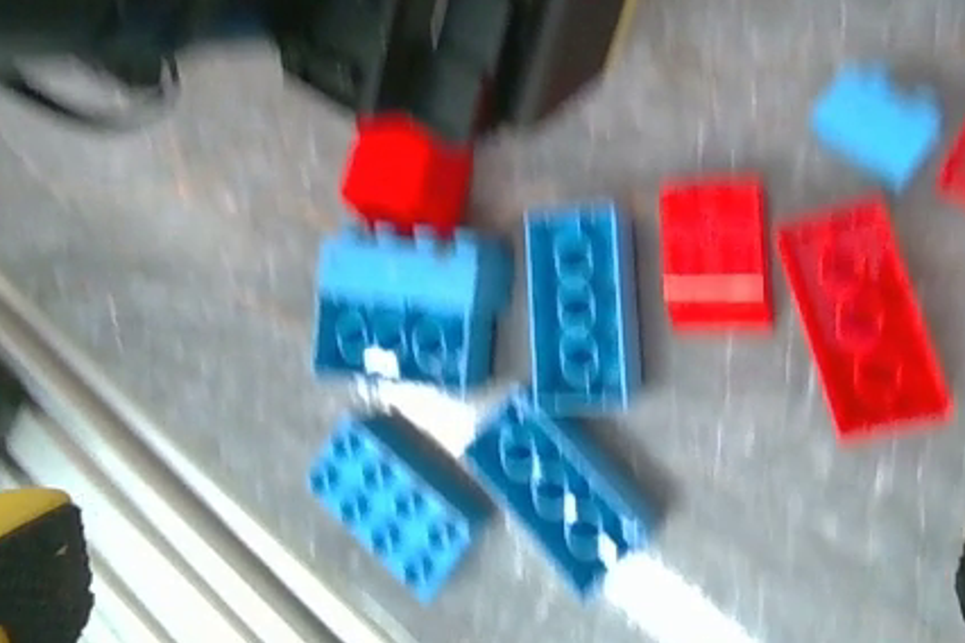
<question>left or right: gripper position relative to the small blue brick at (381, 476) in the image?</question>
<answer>Right</answer>
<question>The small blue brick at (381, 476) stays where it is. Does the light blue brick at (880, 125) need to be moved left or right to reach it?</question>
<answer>Left</answer>
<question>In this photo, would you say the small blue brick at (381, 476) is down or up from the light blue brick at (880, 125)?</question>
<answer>Down</answer>
